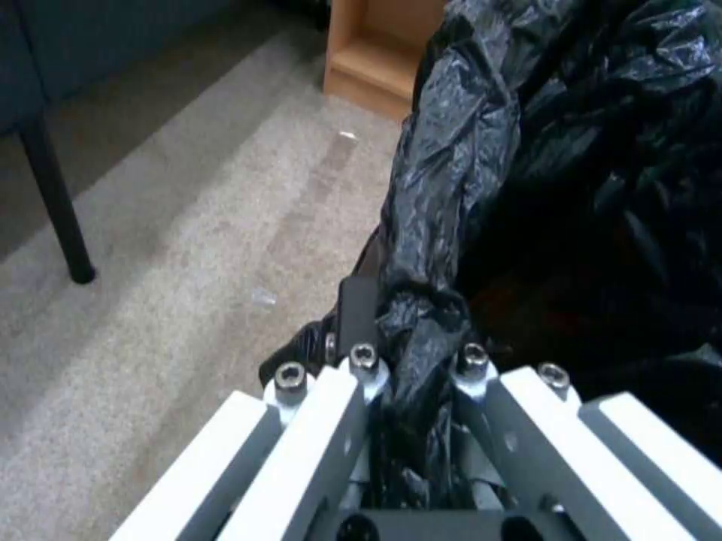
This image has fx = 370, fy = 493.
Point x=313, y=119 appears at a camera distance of 0.844 m.
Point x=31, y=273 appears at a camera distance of 0.488 m.
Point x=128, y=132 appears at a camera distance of 0.692 m.
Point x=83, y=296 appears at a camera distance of 0.484 m.
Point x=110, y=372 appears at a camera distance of 0.434 m.
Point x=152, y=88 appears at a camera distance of 0.794 m.
